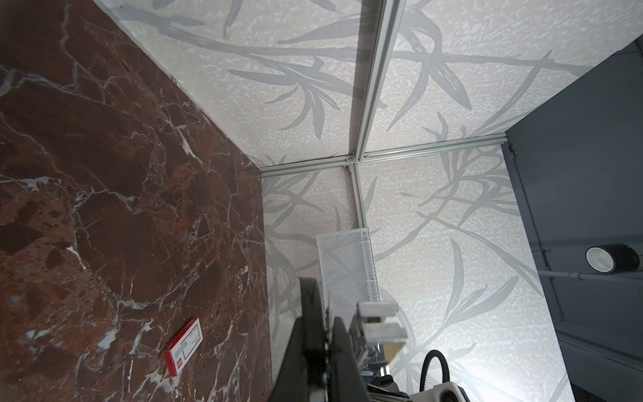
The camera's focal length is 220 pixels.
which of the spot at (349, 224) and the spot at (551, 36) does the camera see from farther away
The spot at (349, 224) sits farther back.
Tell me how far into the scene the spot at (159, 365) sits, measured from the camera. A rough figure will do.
I'd say 31 cm.
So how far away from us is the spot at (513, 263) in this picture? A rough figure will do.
I'd say 79 cm.
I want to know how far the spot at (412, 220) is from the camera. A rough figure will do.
85 cm from the camera.
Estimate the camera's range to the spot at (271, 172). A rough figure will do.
The depth is 90 cm.
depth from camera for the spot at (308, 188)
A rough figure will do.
Its depth is about 90 cm.
